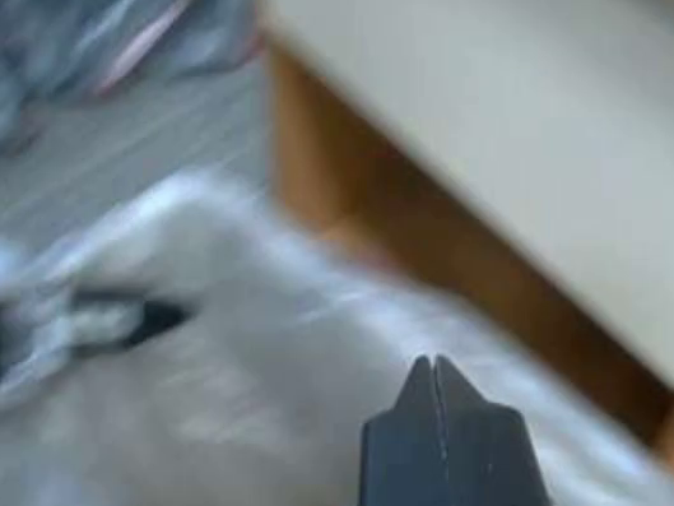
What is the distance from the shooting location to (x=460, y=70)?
1.214 feet

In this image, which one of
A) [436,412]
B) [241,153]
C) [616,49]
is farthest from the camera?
[241,153]

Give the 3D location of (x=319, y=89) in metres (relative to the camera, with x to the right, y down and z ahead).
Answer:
(-0.014, -0.110, 0.583)

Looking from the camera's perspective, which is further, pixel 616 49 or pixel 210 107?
pixel 210 107

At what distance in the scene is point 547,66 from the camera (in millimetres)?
316

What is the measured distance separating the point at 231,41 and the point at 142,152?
0.19 m

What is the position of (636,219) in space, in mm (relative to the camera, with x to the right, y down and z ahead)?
(151, -13, 304)

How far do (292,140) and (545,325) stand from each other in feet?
0.93

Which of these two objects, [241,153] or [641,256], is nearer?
[641,256]

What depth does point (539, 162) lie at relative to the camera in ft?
1.14

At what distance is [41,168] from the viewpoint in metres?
0.83

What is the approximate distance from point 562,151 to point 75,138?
2.335ft

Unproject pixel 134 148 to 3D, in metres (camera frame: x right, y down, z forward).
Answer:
(-0.264, -0.101, 0.858)

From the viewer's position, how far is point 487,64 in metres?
0.35

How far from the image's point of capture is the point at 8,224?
77.9cm

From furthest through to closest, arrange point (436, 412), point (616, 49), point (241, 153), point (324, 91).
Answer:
point (241, 153) > point (324, 91) > point (616, 49) > point (436, 412)

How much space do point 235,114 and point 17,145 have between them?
278mm

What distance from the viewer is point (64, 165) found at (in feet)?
2.75

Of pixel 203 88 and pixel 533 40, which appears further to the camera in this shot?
pixel 203 88

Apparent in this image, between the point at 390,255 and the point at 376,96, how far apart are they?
239 mm

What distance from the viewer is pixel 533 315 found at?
2.043 feet

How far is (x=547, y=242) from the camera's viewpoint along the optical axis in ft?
1.20

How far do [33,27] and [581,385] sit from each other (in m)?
0.76
